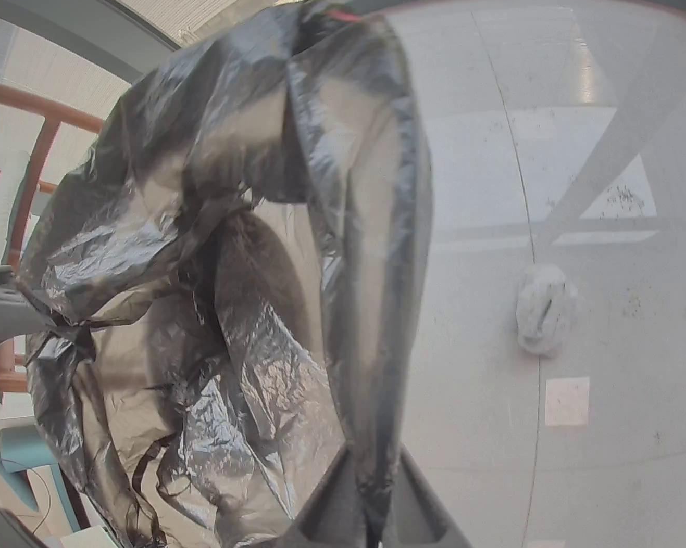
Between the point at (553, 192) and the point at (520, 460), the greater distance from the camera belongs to the point at (553, 192).
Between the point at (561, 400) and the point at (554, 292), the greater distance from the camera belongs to the point at (561, 400).
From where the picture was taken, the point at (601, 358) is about 242 millimeters away.
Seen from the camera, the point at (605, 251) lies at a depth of 260 millimeters.
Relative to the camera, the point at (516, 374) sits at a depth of 292 millimeters.
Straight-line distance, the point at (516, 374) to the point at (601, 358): 121 millimeters.
